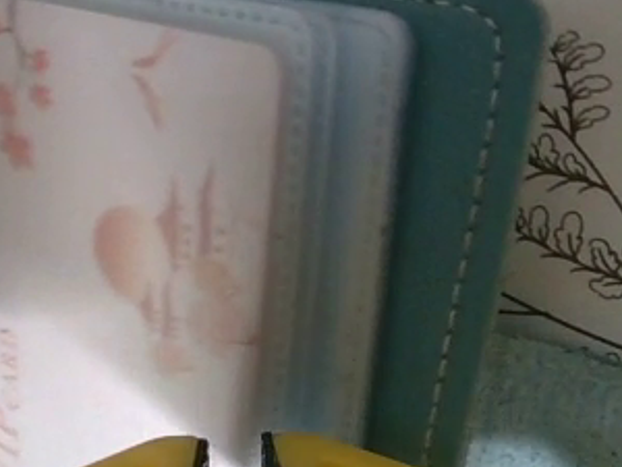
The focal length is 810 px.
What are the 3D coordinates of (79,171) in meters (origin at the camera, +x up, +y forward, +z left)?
(0.008, 0.100, 0.029)

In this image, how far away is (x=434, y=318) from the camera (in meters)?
0.098

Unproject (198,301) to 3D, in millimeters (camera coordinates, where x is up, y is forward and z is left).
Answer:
(-8, 100, 14)

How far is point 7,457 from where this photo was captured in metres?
0.128

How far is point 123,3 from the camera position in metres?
0.091

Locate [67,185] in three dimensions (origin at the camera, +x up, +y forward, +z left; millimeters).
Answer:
(6, 102, 31)

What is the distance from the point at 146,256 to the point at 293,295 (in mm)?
19

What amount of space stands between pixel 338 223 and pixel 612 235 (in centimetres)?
3.2

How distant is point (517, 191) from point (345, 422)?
0.115 feet

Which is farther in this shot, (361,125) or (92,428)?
(92,428)

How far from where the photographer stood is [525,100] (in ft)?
0.290

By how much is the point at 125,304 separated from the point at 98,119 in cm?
2.5

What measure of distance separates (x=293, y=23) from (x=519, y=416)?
5.8cm

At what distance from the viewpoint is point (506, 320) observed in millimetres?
105

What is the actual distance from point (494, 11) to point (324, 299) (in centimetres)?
3.7

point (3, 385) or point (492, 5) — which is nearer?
point (492, 5)

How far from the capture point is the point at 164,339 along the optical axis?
0.104 m

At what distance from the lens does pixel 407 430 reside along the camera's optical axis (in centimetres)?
10.3

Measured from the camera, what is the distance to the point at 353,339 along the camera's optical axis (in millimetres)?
98

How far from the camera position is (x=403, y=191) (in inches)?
3.63
